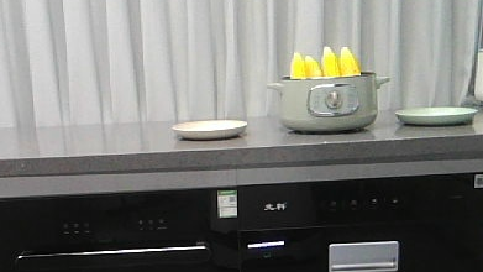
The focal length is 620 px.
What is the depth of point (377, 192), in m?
1.416
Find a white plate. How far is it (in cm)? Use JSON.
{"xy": [199, 129], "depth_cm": 159.3}
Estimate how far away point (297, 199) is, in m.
1.395
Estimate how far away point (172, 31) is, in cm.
191.5
